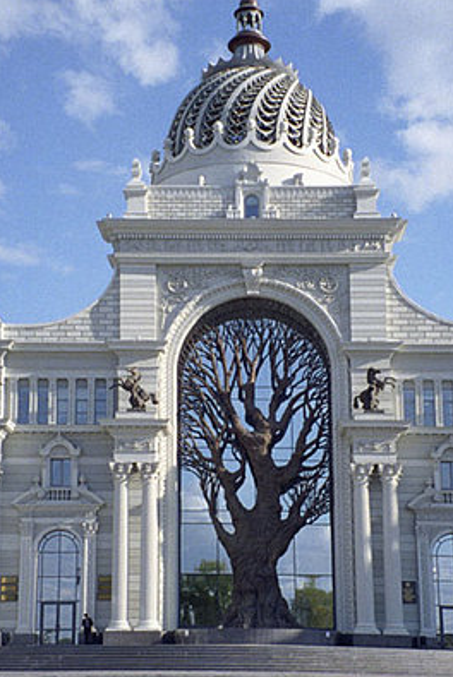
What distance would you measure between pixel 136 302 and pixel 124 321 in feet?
3.59

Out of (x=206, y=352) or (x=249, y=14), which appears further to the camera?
(x=249, y=14)

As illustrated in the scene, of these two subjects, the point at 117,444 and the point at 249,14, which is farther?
the point at 249,14

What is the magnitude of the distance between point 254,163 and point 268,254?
7583 millimetres

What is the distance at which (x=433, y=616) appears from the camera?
49857mm

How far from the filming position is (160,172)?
213ft

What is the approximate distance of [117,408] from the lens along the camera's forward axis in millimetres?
52169

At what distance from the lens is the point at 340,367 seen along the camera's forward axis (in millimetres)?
52990

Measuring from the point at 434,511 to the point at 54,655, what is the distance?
18.8 metres

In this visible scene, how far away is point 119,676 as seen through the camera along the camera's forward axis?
37.1 m

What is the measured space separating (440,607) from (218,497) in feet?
38.2

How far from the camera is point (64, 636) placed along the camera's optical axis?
165 ft

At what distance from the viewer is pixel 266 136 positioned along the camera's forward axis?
62.7 metres

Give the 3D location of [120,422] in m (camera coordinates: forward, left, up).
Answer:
(50.58, 4.80, -3.83)

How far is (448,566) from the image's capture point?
50.8 metres

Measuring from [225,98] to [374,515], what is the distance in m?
26.7

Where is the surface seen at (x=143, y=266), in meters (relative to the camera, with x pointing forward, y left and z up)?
(54.23, 4.05, 3.51)

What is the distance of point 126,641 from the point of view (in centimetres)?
4822

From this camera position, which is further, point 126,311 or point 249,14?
point 249,14

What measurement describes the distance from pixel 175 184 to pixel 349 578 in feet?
80.8

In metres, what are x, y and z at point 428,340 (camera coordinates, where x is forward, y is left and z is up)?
(53.68, -9.84, -0.08)
